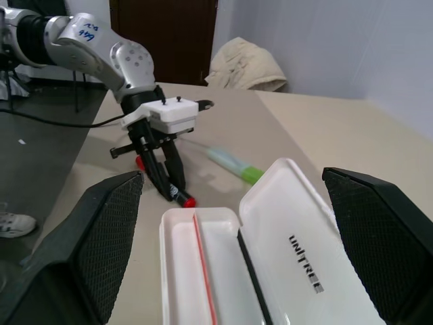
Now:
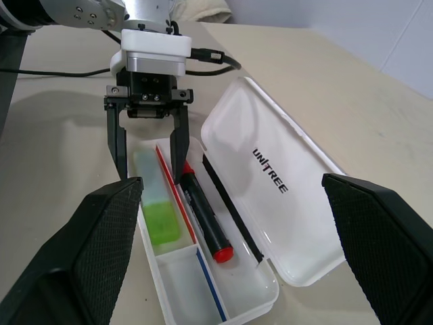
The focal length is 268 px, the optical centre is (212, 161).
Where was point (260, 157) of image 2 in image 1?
[296, 246]
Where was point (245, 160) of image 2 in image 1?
[281, 245]
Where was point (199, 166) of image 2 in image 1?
[233, 240]
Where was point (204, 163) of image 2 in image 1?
[239, 238]
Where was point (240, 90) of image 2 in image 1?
[282, 170]
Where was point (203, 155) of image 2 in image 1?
[239, 230]
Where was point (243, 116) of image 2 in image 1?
[282, 197]
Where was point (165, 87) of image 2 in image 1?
moved
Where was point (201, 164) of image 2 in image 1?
[236, 239]
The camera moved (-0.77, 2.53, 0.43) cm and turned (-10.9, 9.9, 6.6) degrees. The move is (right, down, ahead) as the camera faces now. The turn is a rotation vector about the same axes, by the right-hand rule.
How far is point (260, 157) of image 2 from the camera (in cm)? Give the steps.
Same point in image 1: (296, 246)
Lens distortion: small
Without the rotation = (296, 246) rotated by (10.9, -9.9, -6.6) degrees = (251, 184)
Shift in y = 184 - 157 = 27 px
Pixels from centre = 184 - 161 = 23 px
Depth = (focal length * move down - pixels from centre * move ahead) / shift = (268 * 2.53 - 23 * 0.43) / 27 = (678.04 - 9.89) / 27 = 668.15 / 27 = 24.7 cm
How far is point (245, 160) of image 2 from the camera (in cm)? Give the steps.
Same point in image 1: (281, 245)
Lens distortion: small
Without the rotation = (281, 245) rotated by (10.9, -9.9, -6.6) degrees = (237, 185)
Shift in y = 185 - 160 = 25 px
Pixels from centre = 185 - 161 = 24 px
Depth = (focal length * move down - pixels from centre * move ahead) / shift = (268 * 2.53 - 24 * 0.43) / 25 = (678.04 - 10.32) / 25 = 667.72 / 25 = 26.7 cm
